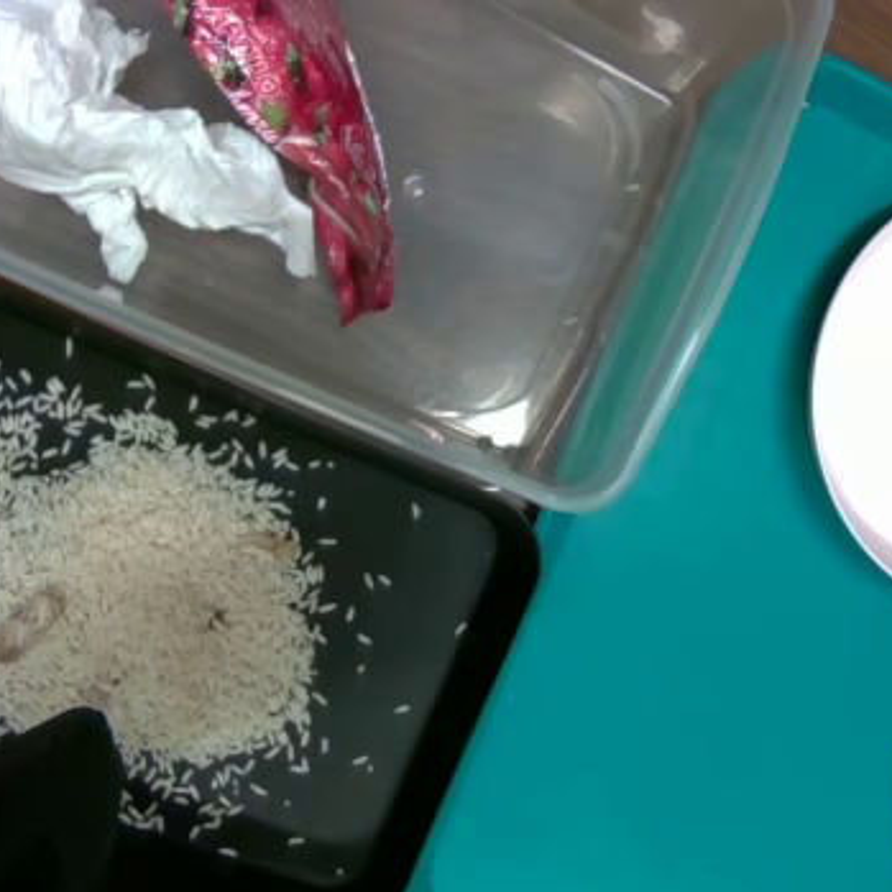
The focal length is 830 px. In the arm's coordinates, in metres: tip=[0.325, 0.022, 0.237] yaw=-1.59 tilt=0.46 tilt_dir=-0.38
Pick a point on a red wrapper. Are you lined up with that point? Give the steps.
Red wrapper: at (269, 42)
Spot straight below the gripper: (415, 527)
Offset right in the picture ≈ -0.052 m
Offset up in the picture ≈ 0.171 m
Picture right, in the arm's axes = (cos(yaw), sin(yaw)) = (cos(-1.59), sin(-1.59)) = (-0.019, -1.000)
Picture up, in the arm's axes = (-sin(yaw), cos(yaw)) = (1.000, -0.019)
Move = offset right × picture right + offset up × picture up = -0.052 × (-0.019, -1.000) + 0.171 × (1.000, -0.019) = (0.172, 0.049) m
New position = tip + move = (0.325, 0.022) + (0.172, 0.049) = (0.497, 0.071) m
Length of the move = √(0.172² + 0.049²) = 0.179 m
Lined up (within 0.02 m)? 0.179 ≥ 0.02, so no
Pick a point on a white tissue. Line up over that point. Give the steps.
White tissue: at (98, 152)
Spot straight below the gripper: (415, 527)
Offset right in the picture ≈ -0.106 m
Offset up in the picture ≈ 0.129 m
Picture right, in the arm's axes = (cos(yaw), sin(yaw)) = (cos(-1.59), sin(-1.59)) = (-0.019, -1.000)
Picture up, in the arm's axes = (-sin(yaw), cos(yaw)) = (1.000, -0.019)
Move = offset right × picture right + offset up × picture up = -0.106 × (-0.019, -1.000) + 0.129 × (1.000, -0.019) = (0.131, 0.104) m
New position = tip + move = (0.325, 0.022) + (0.131, 0.104) = (0.456, 0.126) m
Length of the move = √(0.131² + 0.104²) = 0.167 m
Lined up already (within 0.02 m)? 0.167 ≥ 0.02, so no
